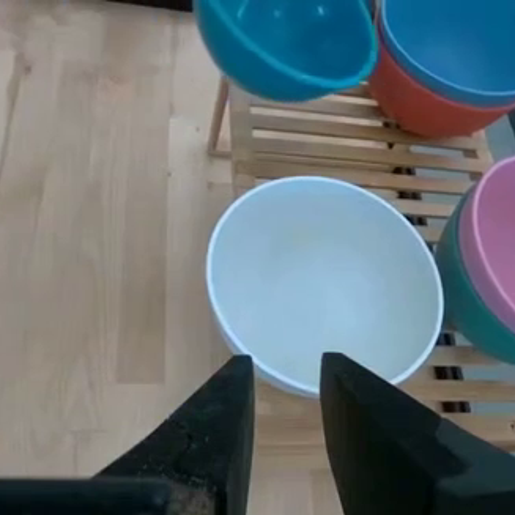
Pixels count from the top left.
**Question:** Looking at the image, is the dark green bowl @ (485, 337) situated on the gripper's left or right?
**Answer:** right

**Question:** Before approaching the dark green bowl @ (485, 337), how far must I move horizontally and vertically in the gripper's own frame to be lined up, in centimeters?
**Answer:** right 15.2 centimeters, down 9.5 centimeters

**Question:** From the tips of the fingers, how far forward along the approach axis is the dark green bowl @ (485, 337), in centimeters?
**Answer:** 20.7 centimeters

